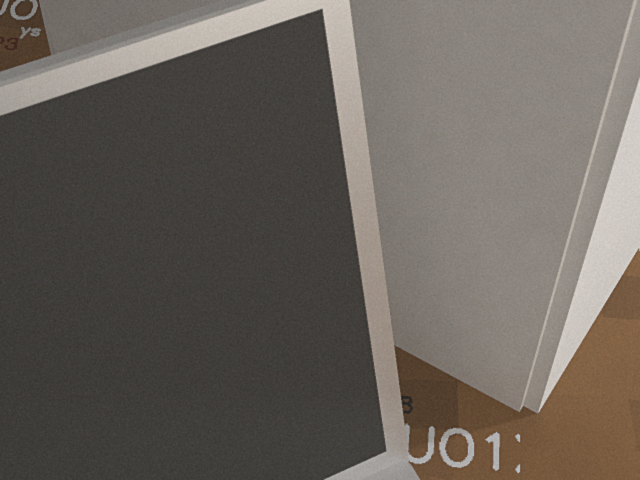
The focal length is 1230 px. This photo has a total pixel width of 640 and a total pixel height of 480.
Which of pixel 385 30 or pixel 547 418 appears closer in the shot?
pixel 385 30

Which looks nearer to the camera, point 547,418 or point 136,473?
point 136,473

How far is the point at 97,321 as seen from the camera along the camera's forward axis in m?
0.38

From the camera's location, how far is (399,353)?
0.52m

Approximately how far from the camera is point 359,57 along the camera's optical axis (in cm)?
40.8

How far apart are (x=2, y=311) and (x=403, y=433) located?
0.17 m

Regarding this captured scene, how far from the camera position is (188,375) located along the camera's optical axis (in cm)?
41.0

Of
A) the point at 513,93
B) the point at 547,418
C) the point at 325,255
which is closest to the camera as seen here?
the point at 513,93

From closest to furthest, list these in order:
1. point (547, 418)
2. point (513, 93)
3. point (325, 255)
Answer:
point (513, 93), point (325, 255), point (547, 418)

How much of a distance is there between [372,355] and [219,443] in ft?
0.21

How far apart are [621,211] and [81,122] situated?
20.6cm

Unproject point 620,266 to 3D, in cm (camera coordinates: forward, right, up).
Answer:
(52.7, 12.9, -1.1)

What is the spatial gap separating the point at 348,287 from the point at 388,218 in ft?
0.17

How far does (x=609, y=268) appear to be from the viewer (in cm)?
49.6

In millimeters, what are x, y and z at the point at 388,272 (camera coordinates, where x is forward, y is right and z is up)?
(489, 27, -13)

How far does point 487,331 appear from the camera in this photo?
478 millimetres

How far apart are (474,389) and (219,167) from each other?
187mm

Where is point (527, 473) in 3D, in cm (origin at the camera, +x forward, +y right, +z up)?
(48.9, 8.2, -9.3)

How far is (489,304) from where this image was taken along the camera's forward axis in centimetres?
46.5

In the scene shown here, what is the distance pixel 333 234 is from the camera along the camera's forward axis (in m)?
0.41

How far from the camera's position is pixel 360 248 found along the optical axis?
416mm

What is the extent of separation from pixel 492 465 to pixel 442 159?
0.14 meters
